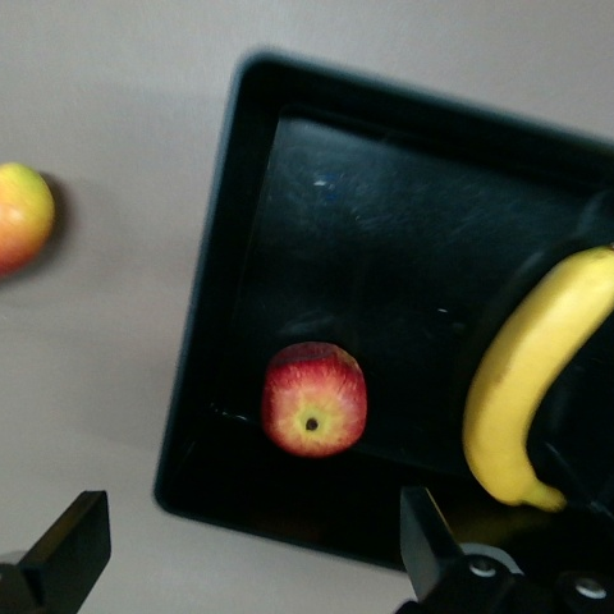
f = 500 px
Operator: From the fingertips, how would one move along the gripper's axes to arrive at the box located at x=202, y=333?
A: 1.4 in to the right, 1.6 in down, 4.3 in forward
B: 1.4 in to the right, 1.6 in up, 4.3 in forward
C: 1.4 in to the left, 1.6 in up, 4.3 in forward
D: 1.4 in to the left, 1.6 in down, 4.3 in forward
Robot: C
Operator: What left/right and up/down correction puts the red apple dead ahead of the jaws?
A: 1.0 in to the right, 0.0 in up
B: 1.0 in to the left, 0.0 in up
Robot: A
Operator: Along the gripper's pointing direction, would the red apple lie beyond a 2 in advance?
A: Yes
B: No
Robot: A
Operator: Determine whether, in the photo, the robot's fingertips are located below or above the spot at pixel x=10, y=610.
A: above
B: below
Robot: A
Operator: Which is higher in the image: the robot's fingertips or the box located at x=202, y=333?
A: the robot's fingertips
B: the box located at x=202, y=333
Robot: B
